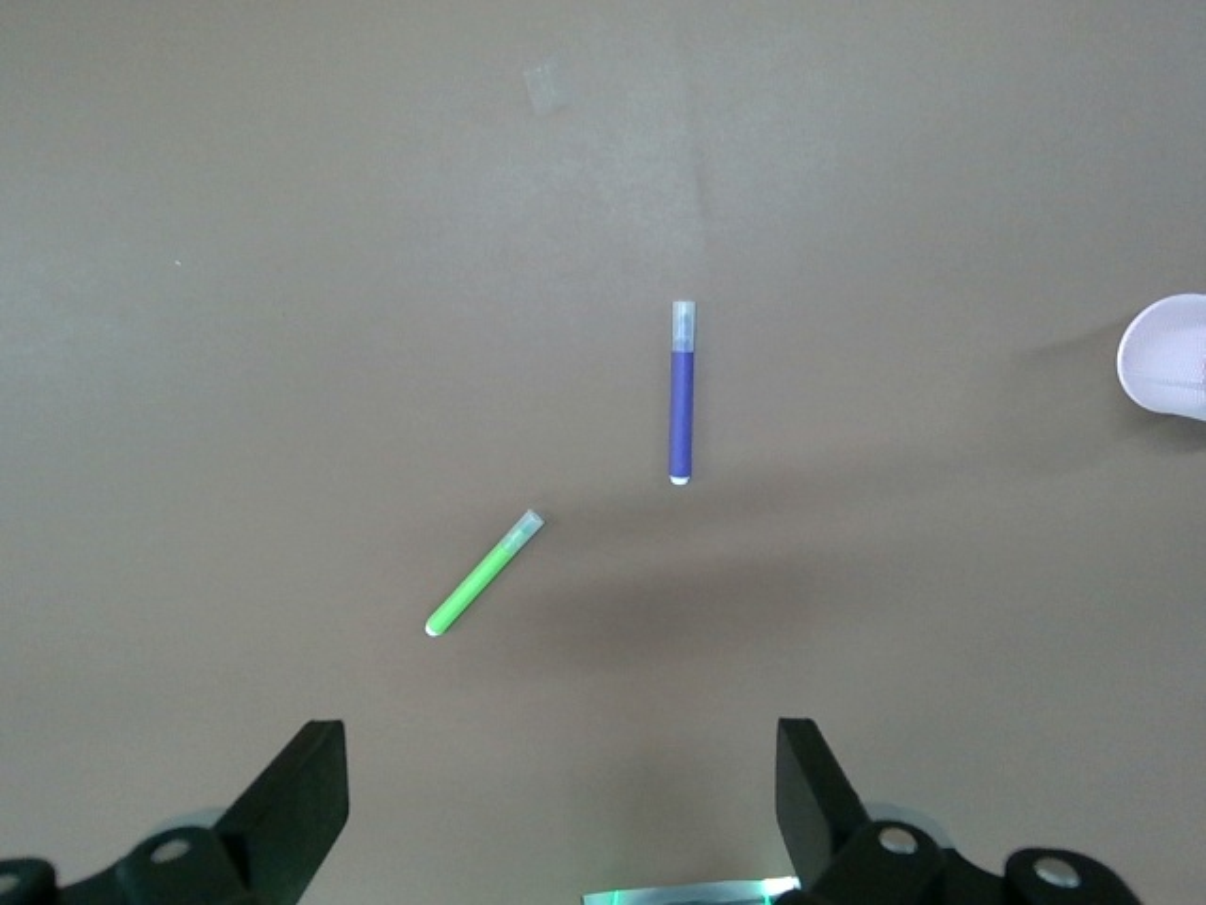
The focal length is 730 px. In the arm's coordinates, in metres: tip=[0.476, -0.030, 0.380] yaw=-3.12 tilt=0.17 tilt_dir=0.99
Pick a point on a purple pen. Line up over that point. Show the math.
Purple pen: pixel (684, 310)
Spot straight below the gripper: (645, 425)
Gap right in the picture ≈ 0.029 m
Gap up in the picture ≈ 0.083 m
Picture right, in the arm's axes = (cos(yaw), sin(yaw)) = (cos(-3.12), sin(-3.12)) = (-1.000, -0.022)
Picture up, in the arm's axes = (-sin(yaw), cos(yaw)) = (0.022, -1.000)
Move = gap right · picture right + gap up · picture up = 0.029 · (-1.000, -0.022) + 0.083 · (0.022, -1.000) = (-0.027, -0.084) m
Goal = tip + move = (0.476, -0.030) + (-0.027, -0.084) = (0.449, -0.114) m
Distance to move = √((-0.027)² + (-0.084)²) = 0.088 m
Lined up already (within 0.02 m)? 0.088 ≥ 0.02, so no
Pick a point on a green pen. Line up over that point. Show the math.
Green pen: pixel (521, 532)
Spot straight below the gripper: (645, 425)
Gap right in the picture ≈ -0.097 m
Gap up in the picture ≈ -0.082 m
Picture right, in the arm's axes = (cos(yaw), sin(yaw)) = (cos(-3.12), sin(-3.12)) = (-1.000, -0.022)
Picture up, in the arm's axes = (-sin(yaw), cos(yaw)) = (0.022, -1.000)
Move = gap right · picture right + gap up · picture up = -0.097 · (-1.000, -0.022) + (-0.082) · (0.022, -1.000) = (0.095, 0.084) m
Goal = tip + move = (0.476, -0.030) + (0.095, 0.084) = (0.571, 0.054) m
Distance to move = √(0.095² + 0.084²) = 0.127 m
Lined up already (within 0.02 m)? 0.127 ≥ 0.02, so no
